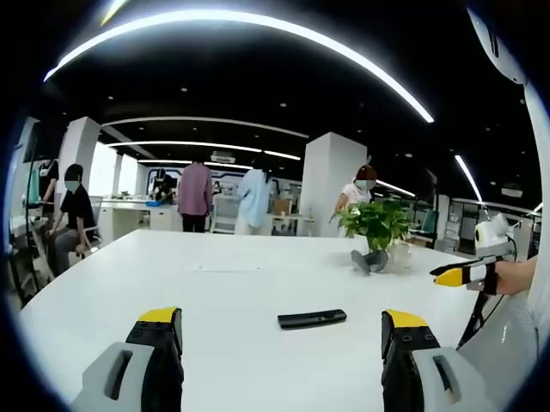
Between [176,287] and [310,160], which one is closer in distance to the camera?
[176,287]

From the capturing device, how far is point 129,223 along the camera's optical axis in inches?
78.89

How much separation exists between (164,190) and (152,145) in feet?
5.864

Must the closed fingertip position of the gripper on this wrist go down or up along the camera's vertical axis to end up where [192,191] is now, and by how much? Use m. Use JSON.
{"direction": "up", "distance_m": 0.384}

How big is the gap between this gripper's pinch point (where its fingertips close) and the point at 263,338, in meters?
0.222

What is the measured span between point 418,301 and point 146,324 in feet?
2.021

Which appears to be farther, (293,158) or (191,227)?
(293,158)

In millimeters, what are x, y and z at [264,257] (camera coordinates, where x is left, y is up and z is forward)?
(81, -155, 738)

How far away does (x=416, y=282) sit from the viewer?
0.541 m

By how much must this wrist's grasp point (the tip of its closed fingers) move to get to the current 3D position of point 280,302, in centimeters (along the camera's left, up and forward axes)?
(0.6, -14.9, 28.6)

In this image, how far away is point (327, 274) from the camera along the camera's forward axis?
0.622 meters

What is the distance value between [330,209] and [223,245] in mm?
2310

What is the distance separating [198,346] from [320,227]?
2.829m

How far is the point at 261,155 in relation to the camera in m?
1.917

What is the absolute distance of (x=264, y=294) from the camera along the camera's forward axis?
1.442 ft

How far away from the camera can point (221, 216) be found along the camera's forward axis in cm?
229.3

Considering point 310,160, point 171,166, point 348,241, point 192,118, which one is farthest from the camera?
point 171,166

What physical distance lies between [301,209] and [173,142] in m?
3.266

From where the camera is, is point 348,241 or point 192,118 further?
point 192,118

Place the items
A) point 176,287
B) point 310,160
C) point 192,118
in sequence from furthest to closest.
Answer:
point 310,160 → point 192,118 → point 176,287

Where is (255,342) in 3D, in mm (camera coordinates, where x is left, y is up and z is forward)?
(49, -212, 260)

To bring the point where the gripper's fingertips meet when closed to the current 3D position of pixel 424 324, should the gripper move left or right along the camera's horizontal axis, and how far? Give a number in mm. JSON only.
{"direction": "right", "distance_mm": 81}

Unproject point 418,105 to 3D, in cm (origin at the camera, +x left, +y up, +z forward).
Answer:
(-138.2, 118.9, 119.5)

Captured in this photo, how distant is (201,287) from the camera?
0.416m

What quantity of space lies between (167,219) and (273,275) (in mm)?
2179

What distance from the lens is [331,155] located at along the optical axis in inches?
110.50

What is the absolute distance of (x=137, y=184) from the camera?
346.6 cm
